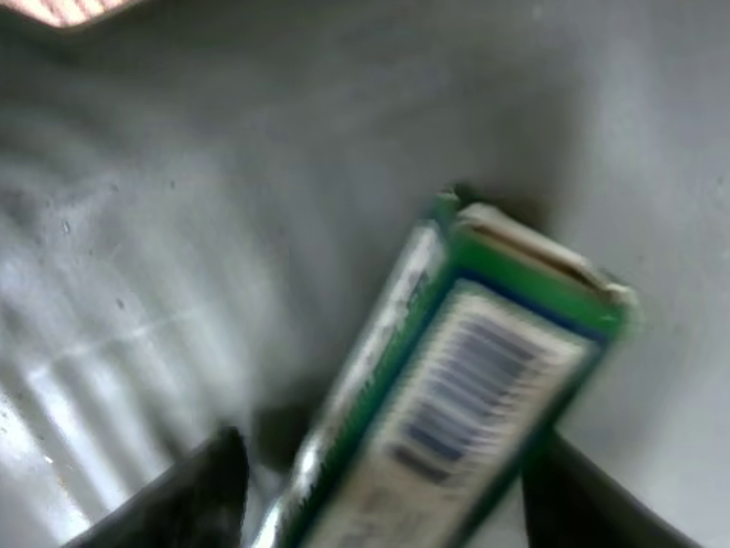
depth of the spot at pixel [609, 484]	68 mm
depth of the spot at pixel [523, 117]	83 mm
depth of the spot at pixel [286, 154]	86 mm
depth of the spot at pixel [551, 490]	76 mm
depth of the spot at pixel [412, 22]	78 mm
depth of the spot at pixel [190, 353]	99 mm
